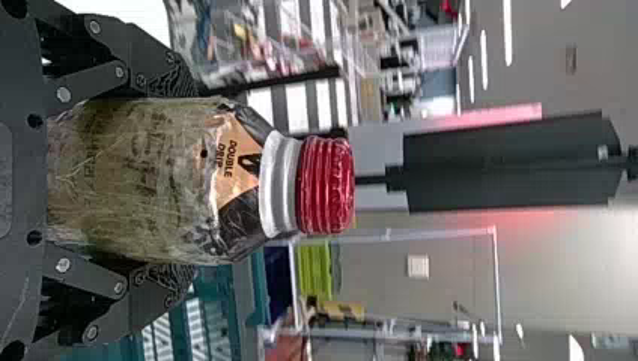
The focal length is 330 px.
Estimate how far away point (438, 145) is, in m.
1.29
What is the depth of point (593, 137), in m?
1.12
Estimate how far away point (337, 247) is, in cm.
206.2
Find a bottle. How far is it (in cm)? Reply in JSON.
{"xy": [182, 184], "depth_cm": 11.4}
